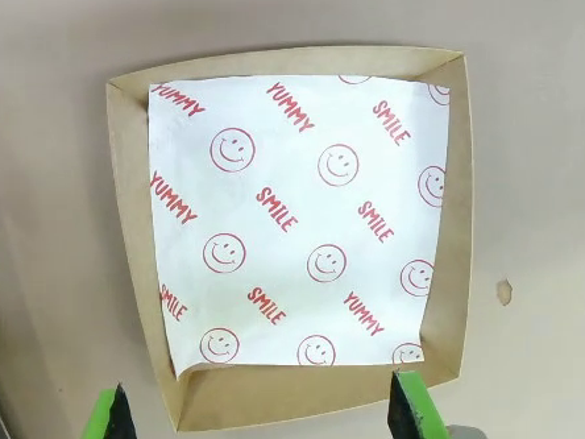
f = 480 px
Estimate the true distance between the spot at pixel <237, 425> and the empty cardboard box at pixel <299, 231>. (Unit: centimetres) 8.7
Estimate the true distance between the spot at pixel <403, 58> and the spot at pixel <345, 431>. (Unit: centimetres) 19.0
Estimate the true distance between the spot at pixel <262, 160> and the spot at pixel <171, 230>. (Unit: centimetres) 4.7
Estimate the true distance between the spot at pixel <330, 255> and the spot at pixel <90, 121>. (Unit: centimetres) 11.7
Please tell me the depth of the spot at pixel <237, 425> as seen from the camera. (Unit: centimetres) 18.9
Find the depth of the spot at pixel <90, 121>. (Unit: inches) 7.1
